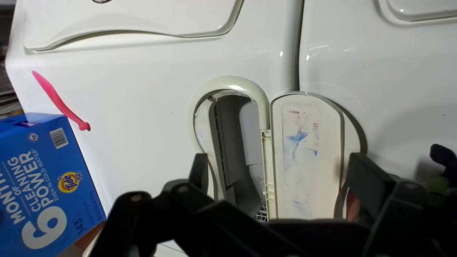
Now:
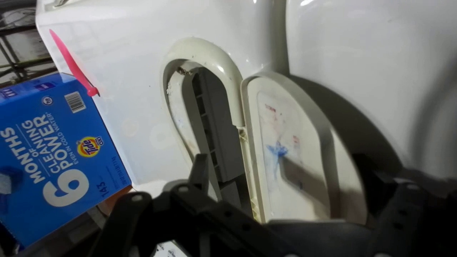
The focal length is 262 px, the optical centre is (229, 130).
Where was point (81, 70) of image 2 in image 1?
[69, 107]
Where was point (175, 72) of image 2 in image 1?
[206, 99]
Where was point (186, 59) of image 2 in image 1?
[224, 89]
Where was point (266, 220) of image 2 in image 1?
[279, 196]
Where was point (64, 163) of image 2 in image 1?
[45, 200]
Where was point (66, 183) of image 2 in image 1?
[45, 222]
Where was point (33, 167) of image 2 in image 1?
[15, 206]
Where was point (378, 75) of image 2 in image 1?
[350, 91]
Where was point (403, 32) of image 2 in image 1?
[359, 71]
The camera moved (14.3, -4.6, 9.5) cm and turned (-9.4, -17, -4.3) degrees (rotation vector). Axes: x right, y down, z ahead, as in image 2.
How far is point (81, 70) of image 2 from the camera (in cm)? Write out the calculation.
In image 1: (69, 107)
Lens distortion: small
Without the rotation = (69, 107) rotated by (9.4, 17, 4.3) degrees = (162, 60)
Shift in x = 162 - 81 = 81 px
Pixels from centre = 162 - 229 = -67 px
Depth = (focal length * move right - pixels from centre * move ahead) / shift = (262 * 14.3 - (-67) * 9.5) / 81 = (3746.6 - (-636.5)) / 81 = 4383.1 / 81 = 54.1 cm
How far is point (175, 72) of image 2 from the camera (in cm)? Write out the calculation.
In image 1: (206, 99)
Lens distortion: small
Without the rotation = (206, 99) rotated by (9.4, 17, 4.3) degrees = (290, 54)
Shift in x = 290 - 175 = 115 px
Pixels from centre = 290 - 229 = 61 px
Depth = (focal length * move right - pixels from centre * move ahead) / shift = (262 * 14.3 - 61 * 9.5) / 115 = (3746.6 - 579.5) / 115 = 3167.1 / 115 = 27.5 cm
